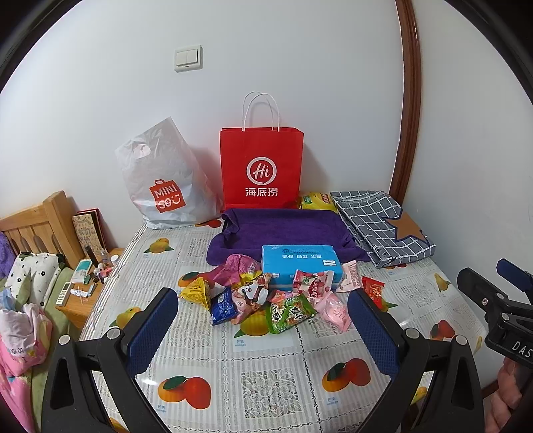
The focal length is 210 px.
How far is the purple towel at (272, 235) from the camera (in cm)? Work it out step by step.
Actual size ≈ 35.2 cm
Edges: (212, 237), (352, 234)
Size in the image = √((352 - 212)² + (237 - 234)²) = 140 px
Distance from the camera = focal length · actual size / size in the image = 210 · 35.2 / 140 = 52.8 cm
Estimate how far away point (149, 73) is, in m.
0.427
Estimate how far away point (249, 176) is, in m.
0.568
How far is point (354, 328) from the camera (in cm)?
30.6
